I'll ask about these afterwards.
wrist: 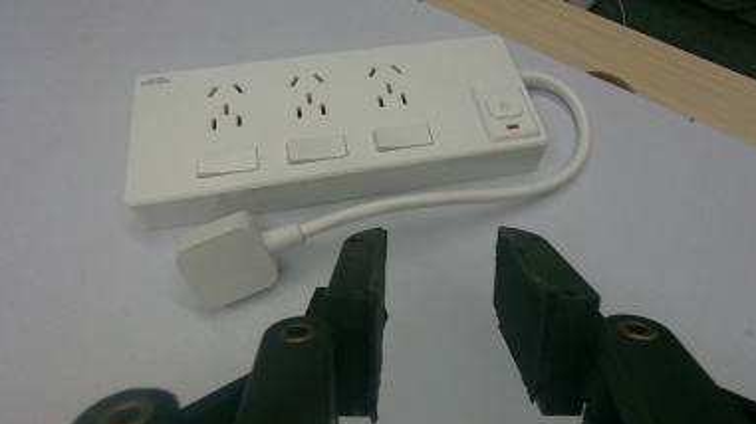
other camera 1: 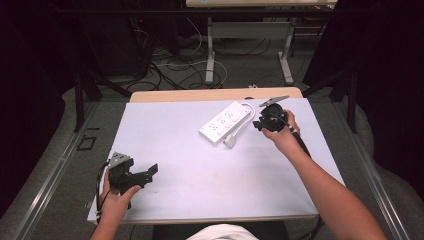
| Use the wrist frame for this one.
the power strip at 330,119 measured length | 213 mm |
